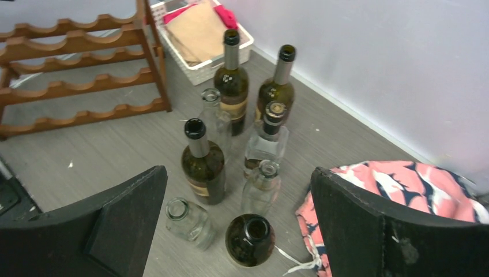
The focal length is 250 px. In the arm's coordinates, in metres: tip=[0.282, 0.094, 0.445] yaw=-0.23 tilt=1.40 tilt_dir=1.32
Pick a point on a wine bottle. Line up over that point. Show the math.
Wine bottle: at (269, 137)
Going straight down, the gripper lands at: (226, 238)
Error right in the picture ≈ 0.065 m
Error up in the picture ≈ 0.149 m
Picture right, in the arm's axes = (cos(yaw), sin(yaw)) = (cos(-0.23), sin(-0.23)) = (0.974, -0.228)
Picture up, in the arm's axes = (-sin(yaw), cos(yaw)) = (0.228, 0.974)
Move = error right · picture right + error up · picture up = 0.065 · (0.974, -0.228) + 0.149 · (0.228, 0.974) = (0.097, 0.130) m
Goal = tip + move = (0.282, 0.094) + (0.097, 0.130) = (0.379, 0.224) m
Length of the move = √(0.097² + 0.130²) = 0.162 m
Lined up already (within 0.02 m)? 0.162 ≥ 0.02, so no
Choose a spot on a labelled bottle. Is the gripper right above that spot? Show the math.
Labelled bottle: at (231, 81)
Going straight down, the gripper lands at: (226, 238)
Error right in the picture ≈ 0.003 m
Error up in the picture ≈ 0.284 m
Picture right, in the arm's axes = (cos(yaw), sin(yaw)) = (cos(-0.23), sin(-0.23)) = (0.974, -0.228)
Picture up, in the arm's axes = (-sin(yaw), cos(yaw)) = (0.228, 0.974)
Move = error right · picture right + error up · picture up = 0.003 · (0.974, -0.228) + 0.284 · (0.228, 0.974) = (0.068, 0.276) m
Goal = tip + move = (0.282, 0.094) + (0.068, 0.276) = (0.350, 0.370) m
Length of the move = √(0.068² + 0.276²) = 0.284 m
Lined up (within 0.02 m)? 0.284 ≥ 0.02, so no
